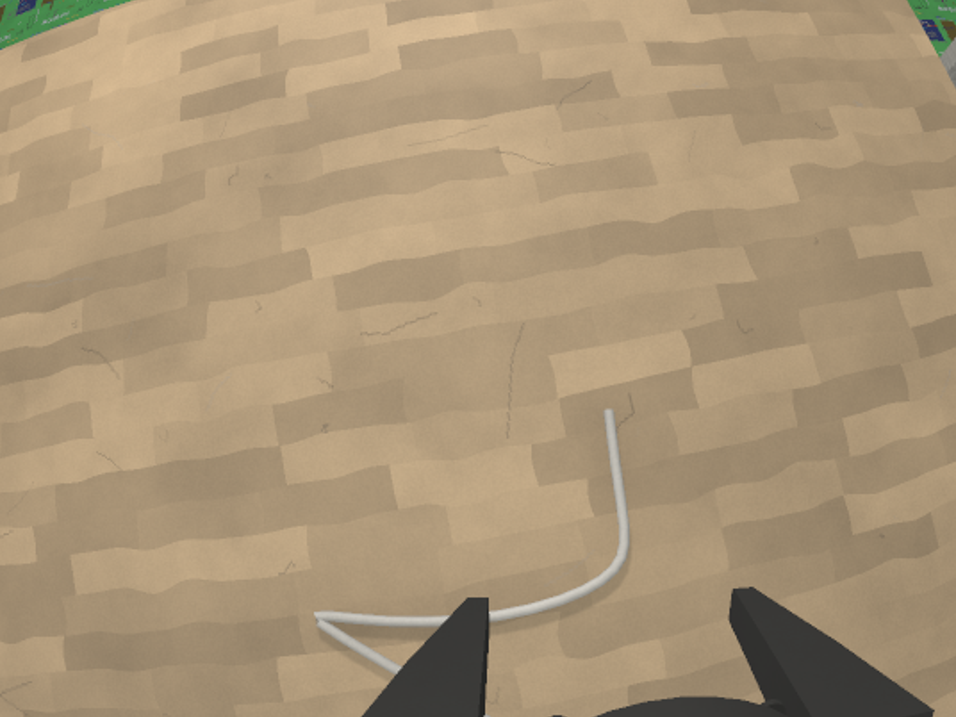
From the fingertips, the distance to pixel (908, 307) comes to 6.1 inches.
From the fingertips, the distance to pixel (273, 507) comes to 4.2 inches.
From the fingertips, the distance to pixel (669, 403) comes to 2.9 inches.
